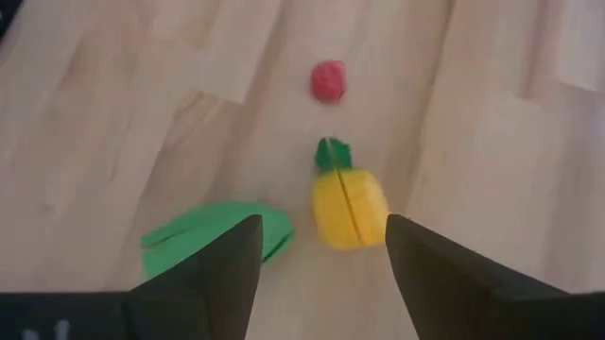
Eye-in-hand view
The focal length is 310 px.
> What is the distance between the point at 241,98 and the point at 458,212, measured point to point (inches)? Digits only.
7.3
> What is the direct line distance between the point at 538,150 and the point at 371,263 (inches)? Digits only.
6.4
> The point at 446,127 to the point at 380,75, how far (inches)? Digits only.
2.6
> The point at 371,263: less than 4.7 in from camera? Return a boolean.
false
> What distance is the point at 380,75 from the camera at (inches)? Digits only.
9.7
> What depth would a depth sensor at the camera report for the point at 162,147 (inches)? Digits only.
8.9
